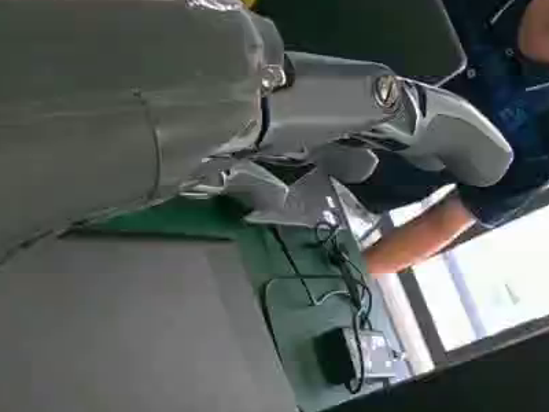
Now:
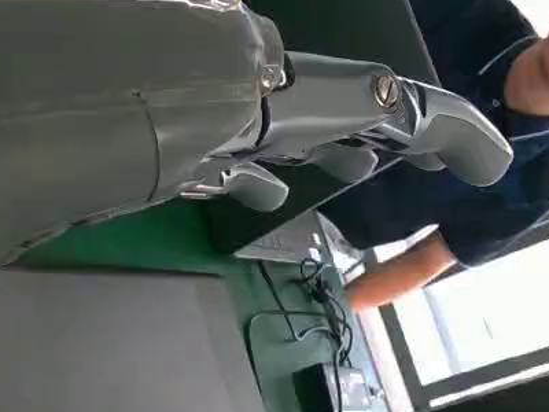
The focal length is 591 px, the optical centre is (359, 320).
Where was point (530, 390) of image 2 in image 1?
out of view
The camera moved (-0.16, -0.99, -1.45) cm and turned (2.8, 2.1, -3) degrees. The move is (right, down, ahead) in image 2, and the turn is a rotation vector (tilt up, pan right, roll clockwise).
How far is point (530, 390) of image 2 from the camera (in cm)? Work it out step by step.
In image 1: out of view, so can't triangulate
Depth by eye ≈ 33.5 cm
